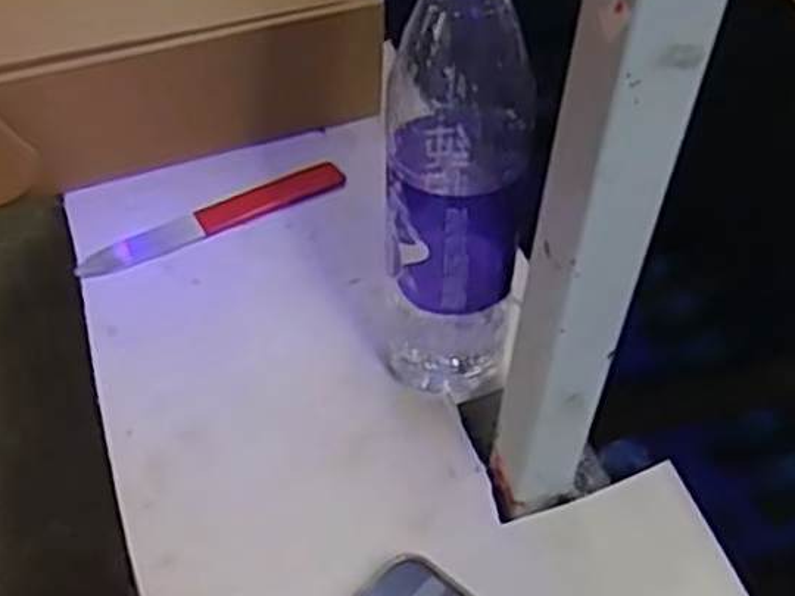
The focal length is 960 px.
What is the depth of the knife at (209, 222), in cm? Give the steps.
Opposite edges: (76, 272), (341, 170)
Actual size across the line of sight ~ 17.1 cm
Apparent size = sqrt((341 - 76)**2 + (272 - 170)**2) = 284 px
Depth = focal length * actual size / apparent size = 960 * 17.1 / 284 = 57.8 cm
